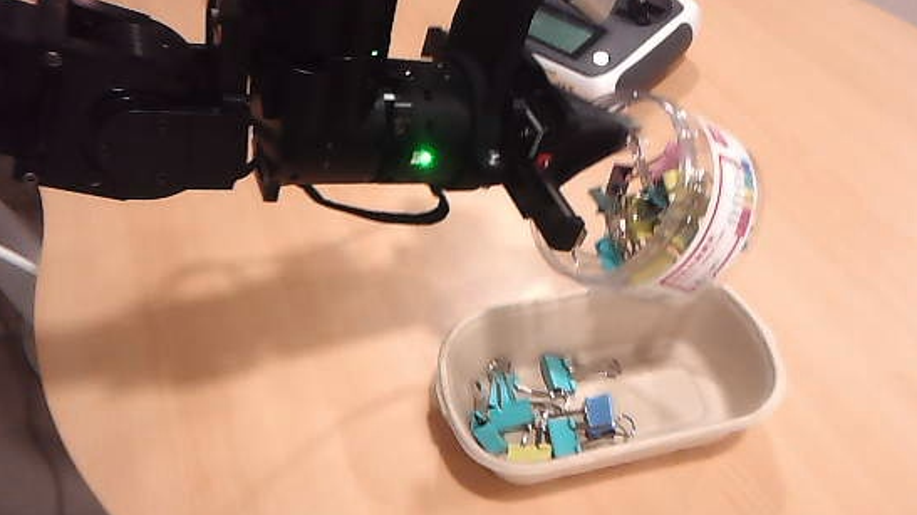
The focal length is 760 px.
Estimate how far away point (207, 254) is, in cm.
57.7
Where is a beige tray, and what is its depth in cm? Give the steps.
Position in the image: (703, 368)
Edges: (440, 410), (772, 340)
Size in pixels = sqrt((772 - 440)**2 + (410 - 340)**2) = 339 px
Real size ~ 19.3 cm
Distance from the camera = focal length * real size / size in pixels = 760 * 19.3 / 339 = 43.3 cm
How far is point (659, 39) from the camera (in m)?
0.64
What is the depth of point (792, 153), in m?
0.61
